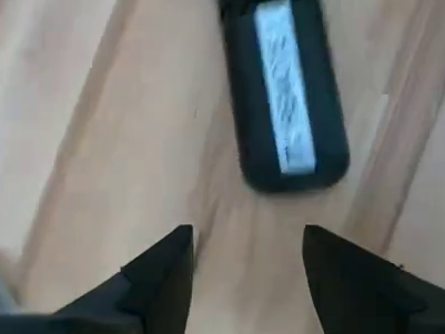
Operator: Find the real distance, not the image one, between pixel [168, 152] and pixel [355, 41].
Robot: 0.09 m.
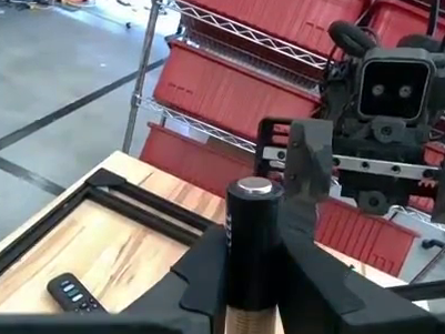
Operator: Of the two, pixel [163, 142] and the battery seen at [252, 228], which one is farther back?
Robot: Pixel [163, 142].
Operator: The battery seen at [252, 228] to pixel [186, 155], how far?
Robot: 1.33 m.
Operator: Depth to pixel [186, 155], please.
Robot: 1.41 m.
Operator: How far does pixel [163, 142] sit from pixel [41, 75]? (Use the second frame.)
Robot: 1.93 m.
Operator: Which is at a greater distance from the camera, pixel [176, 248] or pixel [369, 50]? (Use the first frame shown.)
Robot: Pixel [369, 50].
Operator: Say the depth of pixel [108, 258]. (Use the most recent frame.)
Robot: 0.60 m.
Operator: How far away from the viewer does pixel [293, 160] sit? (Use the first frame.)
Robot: 0.13 m.
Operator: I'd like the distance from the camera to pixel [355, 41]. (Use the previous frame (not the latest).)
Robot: 0.15 m.
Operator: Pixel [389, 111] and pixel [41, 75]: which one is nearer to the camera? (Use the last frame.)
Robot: Pixel [389, 111].
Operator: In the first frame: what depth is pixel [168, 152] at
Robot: 0.16 m.
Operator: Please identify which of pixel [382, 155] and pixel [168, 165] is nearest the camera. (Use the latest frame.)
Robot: Pixel [382, 155].
